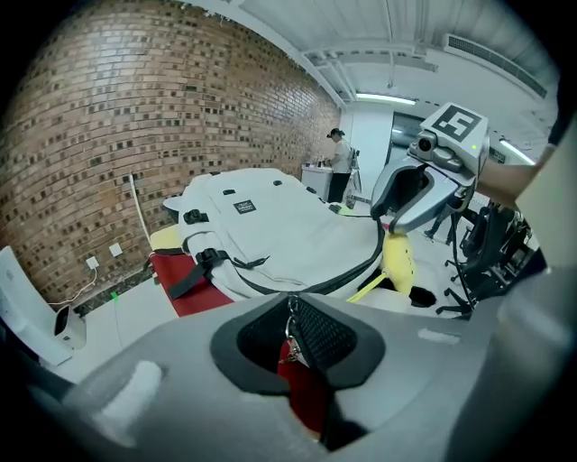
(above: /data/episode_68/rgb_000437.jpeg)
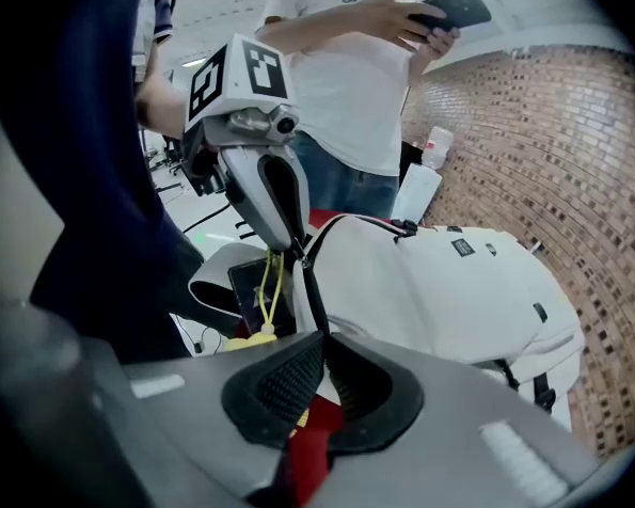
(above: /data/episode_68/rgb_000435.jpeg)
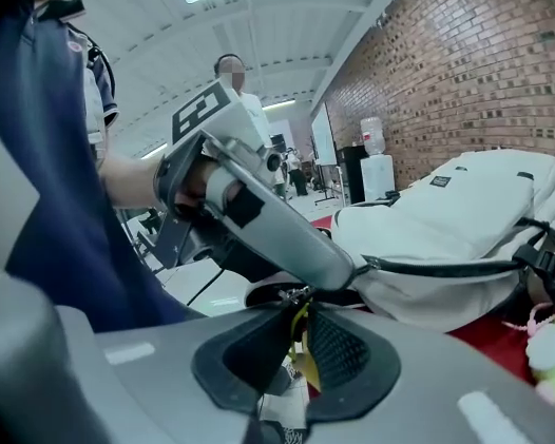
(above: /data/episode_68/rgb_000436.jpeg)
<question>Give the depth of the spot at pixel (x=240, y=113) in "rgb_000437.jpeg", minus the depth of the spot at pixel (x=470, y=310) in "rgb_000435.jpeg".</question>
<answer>955mm.</answer>
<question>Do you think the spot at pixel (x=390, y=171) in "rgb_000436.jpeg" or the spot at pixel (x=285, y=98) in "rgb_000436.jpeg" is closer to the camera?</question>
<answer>The spot at pixel (x=390, y=171) in "rgb_000436.jpeg".</answer>
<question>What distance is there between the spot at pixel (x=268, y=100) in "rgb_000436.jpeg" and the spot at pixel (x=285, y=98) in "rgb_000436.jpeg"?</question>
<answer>456mm.</answer>
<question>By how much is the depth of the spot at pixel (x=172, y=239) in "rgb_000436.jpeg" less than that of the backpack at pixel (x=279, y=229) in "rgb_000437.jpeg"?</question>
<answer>138mm.</answer>
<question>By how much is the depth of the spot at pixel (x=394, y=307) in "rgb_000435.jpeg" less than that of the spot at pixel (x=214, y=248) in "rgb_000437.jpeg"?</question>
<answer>45mm.</answer>
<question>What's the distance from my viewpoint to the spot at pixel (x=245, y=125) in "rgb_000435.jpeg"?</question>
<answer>108mm.</answer>
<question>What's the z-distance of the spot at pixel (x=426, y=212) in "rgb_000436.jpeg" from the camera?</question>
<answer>183mm.</answer>
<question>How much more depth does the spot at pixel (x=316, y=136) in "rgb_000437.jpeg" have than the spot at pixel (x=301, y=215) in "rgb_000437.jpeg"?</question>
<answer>2065mm.</answer>
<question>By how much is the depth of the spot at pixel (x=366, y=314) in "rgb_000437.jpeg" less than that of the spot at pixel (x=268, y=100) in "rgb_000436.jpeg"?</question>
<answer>3620mm.</answer>
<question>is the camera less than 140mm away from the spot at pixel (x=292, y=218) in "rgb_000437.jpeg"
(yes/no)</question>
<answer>No.</answer>
